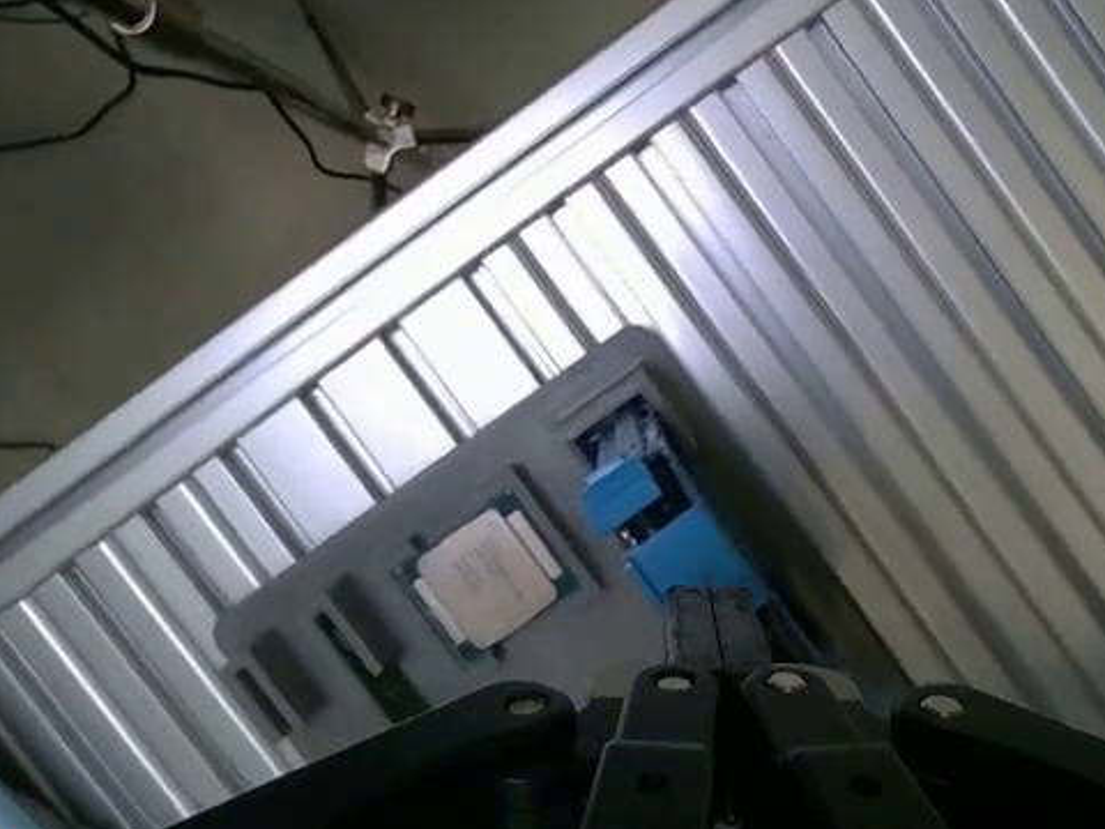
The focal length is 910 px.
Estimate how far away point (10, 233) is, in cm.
117.5
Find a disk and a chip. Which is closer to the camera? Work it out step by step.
Disk: at (636, 491), depth: about 18.3 cm
Chip: at (493, 579), depth: about 33.2 cm
Depths: 18.3 < 33.2
Closer: disk
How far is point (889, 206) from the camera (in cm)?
34.5
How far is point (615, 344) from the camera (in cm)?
34.3
